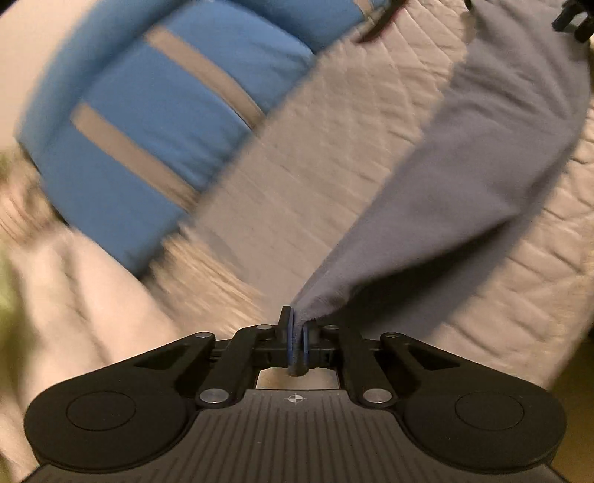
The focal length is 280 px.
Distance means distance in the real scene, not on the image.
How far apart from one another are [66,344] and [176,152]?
363 millimetres

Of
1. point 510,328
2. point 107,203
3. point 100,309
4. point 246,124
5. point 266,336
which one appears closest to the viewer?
point 266,336

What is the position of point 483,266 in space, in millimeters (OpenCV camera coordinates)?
(154, 13, 186)

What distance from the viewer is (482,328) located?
17.1cm

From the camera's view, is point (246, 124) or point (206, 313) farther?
point (246, 124)

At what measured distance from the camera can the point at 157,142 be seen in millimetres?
422

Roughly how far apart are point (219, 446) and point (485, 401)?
0.212 feet

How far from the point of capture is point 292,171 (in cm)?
40.5

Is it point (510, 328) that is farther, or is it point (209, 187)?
point (209, 187)

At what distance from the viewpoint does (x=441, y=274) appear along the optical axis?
0.641 feet

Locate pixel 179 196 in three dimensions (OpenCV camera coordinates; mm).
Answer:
(-212, -99, 469)

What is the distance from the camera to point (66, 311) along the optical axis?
292 mm

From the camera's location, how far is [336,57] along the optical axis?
18.55 inches

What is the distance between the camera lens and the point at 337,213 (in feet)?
1.031

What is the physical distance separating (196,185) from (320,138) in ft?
0.801

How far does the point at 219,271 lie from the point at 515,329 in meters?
0.380

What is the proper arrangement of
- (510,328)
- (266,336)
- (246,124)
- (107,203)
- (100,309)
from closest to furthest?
1. (266,336)
2. (510,328)
3. (100,309)
4. (107,203)
5. (246,124)

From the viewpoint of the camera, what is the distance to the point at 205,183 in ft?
1.619

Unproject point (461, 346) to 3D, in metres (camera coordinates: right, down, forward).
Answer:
(0.130, 0.074, 0.176)

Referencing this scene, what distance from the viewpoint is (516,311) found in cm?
15.7

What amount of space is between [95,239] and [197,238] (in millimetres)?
200

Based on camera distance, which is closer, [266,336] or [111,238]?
[266,336]

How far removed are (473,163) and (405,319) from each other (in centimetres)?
15.2
